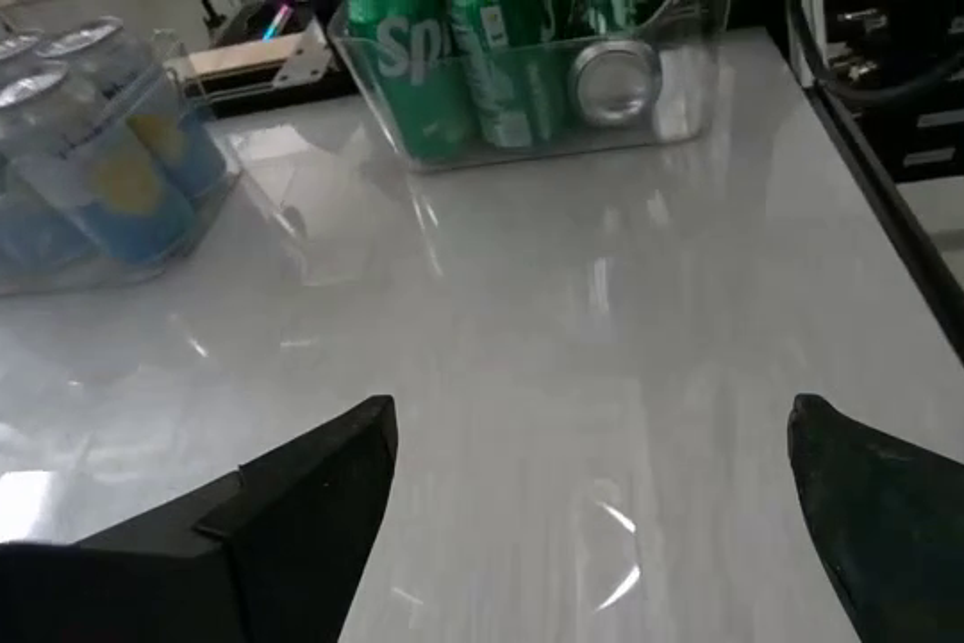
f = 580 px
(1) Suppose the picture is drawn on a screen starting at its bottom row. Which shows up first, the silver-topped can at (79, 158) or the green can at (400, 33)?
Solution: the silver-topped can
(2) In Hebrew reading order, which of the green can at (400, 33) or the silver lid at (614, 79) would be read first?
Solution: the silver lid
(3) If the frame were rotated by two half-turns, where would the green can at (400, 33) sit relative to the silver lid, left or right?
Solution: left
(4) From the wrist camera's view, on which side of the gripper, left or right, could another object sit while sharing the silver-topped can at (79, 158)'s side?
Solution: left
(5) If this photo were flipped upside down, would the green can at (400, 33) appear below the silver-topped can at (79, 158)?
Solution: yes
